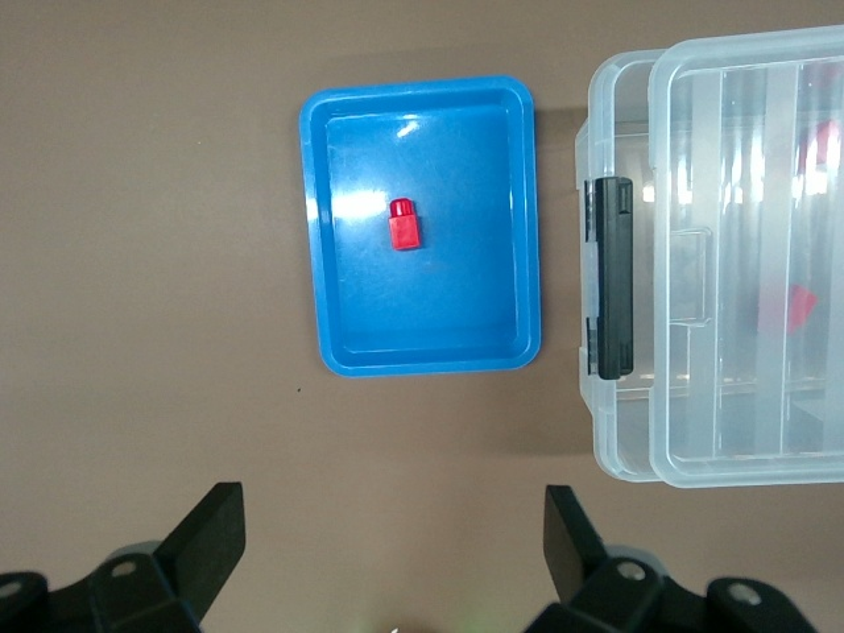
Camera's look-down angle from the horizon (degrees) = 81
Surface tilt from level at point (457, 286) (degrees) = 1
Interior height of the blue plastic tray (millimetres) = 26
